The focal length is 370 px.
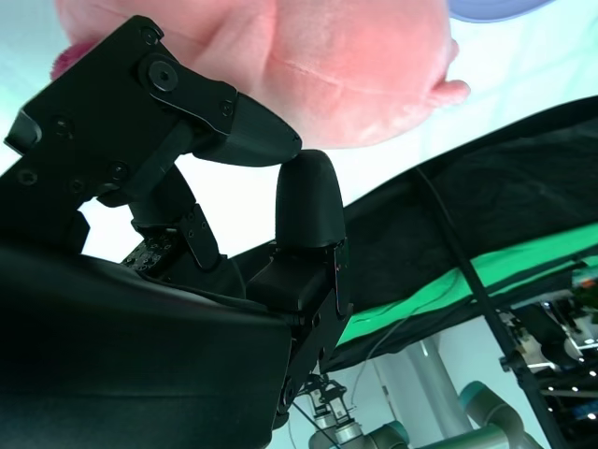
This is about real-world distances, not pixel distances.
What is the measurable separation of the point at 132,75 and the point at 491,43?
1.059 ft

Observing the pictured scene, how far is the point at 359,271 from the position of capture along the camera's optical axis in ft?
2.42

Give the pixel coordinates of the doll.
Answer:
(355, 76)

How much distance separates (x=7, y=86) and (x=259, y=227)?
0.29 meters

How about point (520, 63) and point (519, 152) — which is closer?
point (520, 63)

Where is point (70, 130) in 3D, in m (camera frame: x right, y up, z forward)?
(-0.042, 0.018, 0.067)

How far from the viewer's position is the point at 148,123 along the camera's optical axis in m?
0.07

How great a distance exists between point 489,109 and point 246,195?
0.27 meters

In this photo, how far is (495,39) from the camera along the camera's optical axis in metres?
0.30

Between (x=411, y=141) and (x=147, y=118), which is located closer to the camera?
(x=147, y=118)

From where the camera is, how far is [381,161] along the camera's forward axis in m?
0.41

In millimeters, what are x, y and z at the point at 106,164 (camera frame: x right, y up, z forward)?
(-37, 12, 70)

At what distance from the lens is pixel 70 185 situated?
0.07 m

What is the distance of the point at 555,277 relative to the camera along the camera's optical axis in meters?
0.97

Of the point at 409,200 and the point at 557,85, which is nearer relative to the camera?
the point at 557,85

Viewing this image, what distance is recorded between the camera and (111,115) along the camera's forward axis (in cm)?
7.1

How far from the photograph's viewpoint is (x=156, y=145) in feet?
0.25

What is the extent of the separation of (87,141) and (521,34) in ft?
1.17
